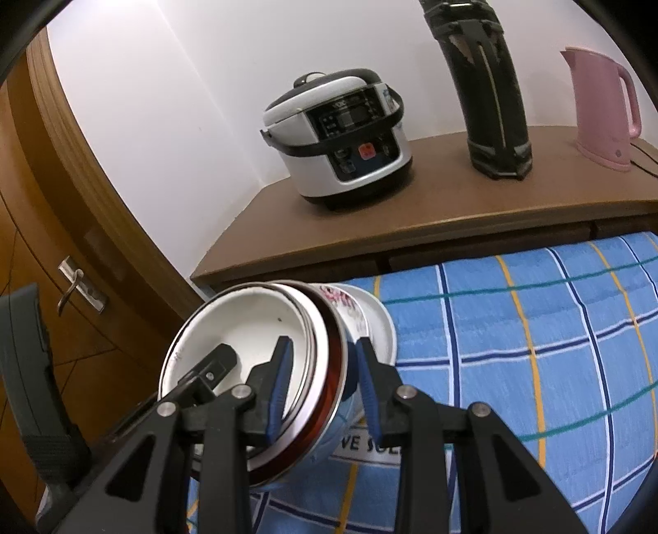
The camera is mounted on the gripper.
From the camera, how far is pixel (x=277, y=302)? about 143 millimetres
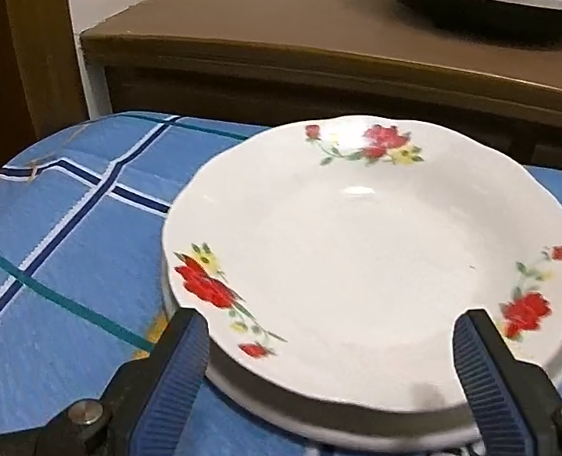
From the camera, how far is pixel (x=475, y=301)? about 194 millimetres
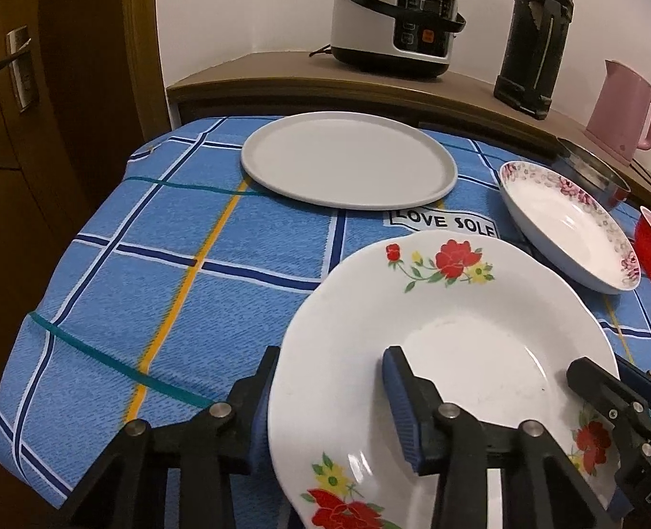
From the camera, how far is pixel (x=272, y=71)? about 374 millimetres
